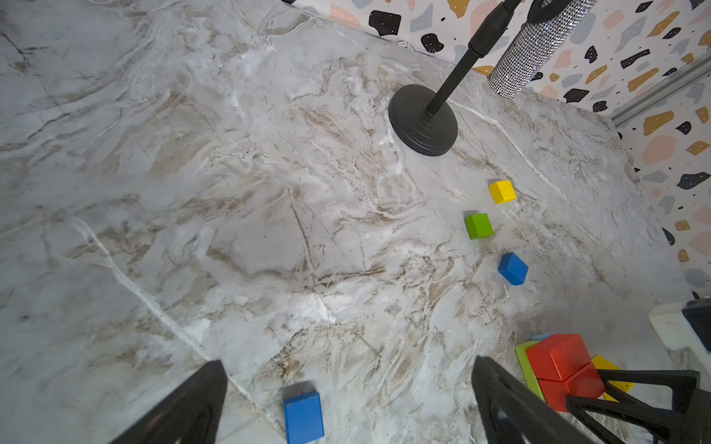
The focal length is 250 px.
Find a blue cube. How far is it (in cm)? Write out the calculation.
Location: (302, 407)
Edge pixels: (285, 420), (321, 415)
Size in pixels = sqrt((321 - 285)**2 + (420 - 415)**2) = 36 px
True size ~ 2.9 cm
Depth = focal length * true size / size in pixels = 250 * 2.9 / 36 = 20.1 cm
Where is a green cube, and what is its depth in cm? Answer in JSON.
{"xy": [477, 222], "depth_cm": 34.0}
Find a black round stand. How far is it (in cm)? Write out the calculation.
Location: (426, 131)
Edge pixels: (394, 94), (450, 146)
Size in pixels = sqrt((450 - 394)**2 + (146 - 94)**2) = 76 px
True size ~ 11.1 cm
Depth = focal length * true size / size in pixels = 250 * 11.1 / 76 = 36.5 cm
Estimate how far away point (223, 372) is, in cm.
9.3
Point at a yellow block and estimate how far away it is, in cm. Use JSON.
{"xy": [502, 188], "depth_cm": 38.0}
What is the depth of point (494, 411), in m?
0.080
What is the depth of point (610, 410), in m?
0.227
